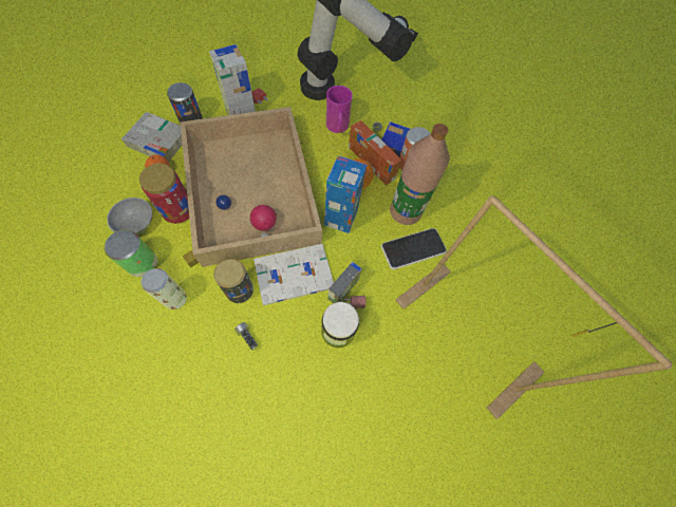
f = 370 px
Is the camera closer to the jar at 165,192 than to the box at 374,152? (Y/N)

Y

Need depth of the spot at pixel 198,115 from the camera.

around 105.0 centimetres

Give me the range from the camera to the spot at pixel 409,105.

around 117.7 centimetres

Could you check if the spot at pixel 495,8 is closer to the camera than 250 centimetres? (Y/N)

Y

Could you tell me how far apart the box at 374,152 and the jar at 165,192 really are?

around 52.7 centimetres

